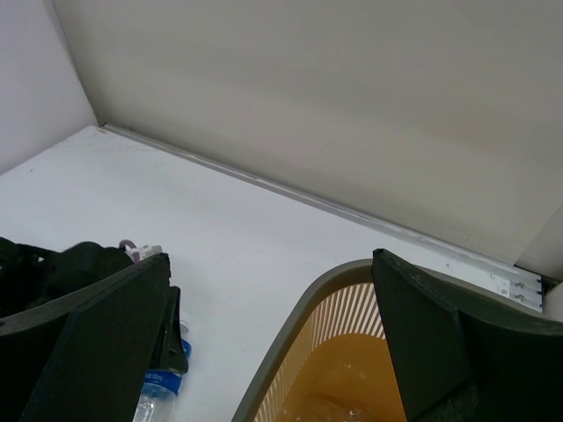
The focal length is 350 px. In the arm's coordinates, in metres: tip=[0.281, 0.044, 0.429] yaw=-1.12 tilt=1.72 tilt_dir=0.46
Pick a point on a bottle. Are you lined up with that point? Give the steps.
Bottle: pixel (161, 387)
Where the gripper would land if lowered straight down: (267, 365)
Offset right in the picture: about -0.134 m
Offset up in the picture: about 0.083 m (measured parallel to the ground, though from here the point appears below the landing spot)
Picture right, in the arm's axes = (cos(yaw), sin(yaw)) = (cos(-1.12), sin(-1.12)) = (0.436, -0.900)
Picture up, in the arm's axes = (-sin(yaw), cos(yaw)) = (0.900, 0.436)
Move = offset right * picture right + offset up * picture up = -0.134 * (0.436, -0.900) + 0.083 * (0.900, 0.436) = (0.016, 0.157) m
Target = tip + move = (0.281, 0.044) + (0.016, 0.157) = (0.297, 0.201) m
Length of the move = sqrt(0.016^2 + 0.157^2) = 0.158 m
Lined up (within 0.02 m)? 0.158 >= 0.02, so no
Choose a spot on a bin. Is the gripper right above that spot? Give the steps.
Bin: pixel (329, 351)
Where the gripper would land if lowered straight down: (267, 365)
Offset right in the picture: about 0.062 m
Offset up in the picture: about 0.070 m
Picture right, in the arm's axes = (cos(yaw), sin(yaw)) = (cos(-1.12), sin(-1.12)) = (0.436, -0.900)
Picture up, in the arm's axes = (-sin(yaw), cos(yaw)) = (0.900, 0.436)
Move = offset right * picture right + offset up * picture up = 0.062 * (0.436, -0.900) + 0.070 * (0.900, 0.436) = (0.090, -0.025) m
Target = tip + move = (0.281, 0.044) + (0.090, -0.025) = (0.371, 0.019) m
Length of the move = sqrt(0.090^2 + (-0.025)^2) = 0.093 m
Lined up (within 0.02 m)? 0.093 >= 0.02, so no
